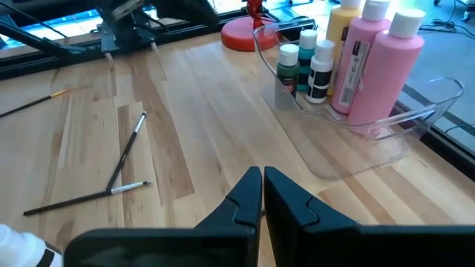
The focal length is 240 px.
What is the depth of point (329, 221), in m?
0.058
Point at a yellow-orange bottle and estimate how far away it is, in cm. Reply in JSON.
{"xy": [345, 11], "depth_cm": 33.0}
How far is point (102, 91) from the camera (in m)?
0.478
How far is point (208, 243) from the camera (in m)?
0.033
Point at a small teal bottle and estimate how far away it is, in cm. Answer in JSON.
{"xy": [307, 41], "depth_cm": 37.5}
